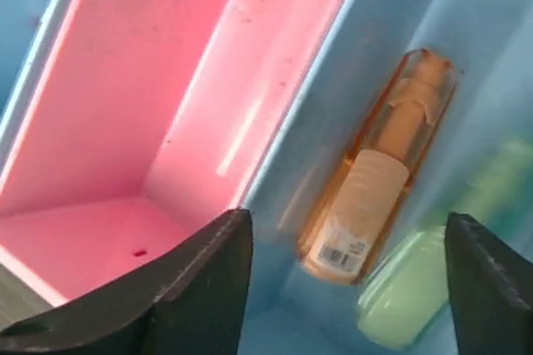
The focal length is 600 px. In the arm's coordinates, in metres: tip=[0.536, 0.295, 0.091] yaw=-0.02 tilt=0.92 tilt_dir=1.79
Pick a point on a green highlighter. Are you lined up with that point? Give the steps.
Green highlighter: at (406, 293)
Going straight down, the gripper lands at: (392, 208)
Offset right in the picture ≈ 0.005 m
Offset up in the picture ≈ -0.028 m
Picture right, in the arm's axes = (cos(yaw), sin(yaw)) = (cos(-0.02), sin(-0.02)) = (1.000, -0.020)
Picture up, in the arm's axes = (-sin(yaw), cos(yaw)) = (0.020, 1.000)
Move = offset right × picture right + offset up × picture up = 0.005 × (1.000, -0.020) + (-0.028) × (0.020, 1.000) = (0.004, -0.028) m
Target = tip + move = (0.536, 0.295) + (0.004, -0.028) = (0.540, 0.267) m
Length of the move = √(0.004² + (-0.028)²) = 0.028 m
Lined up (within 0.02 m)? 0.028 ≥ 0.02, so no
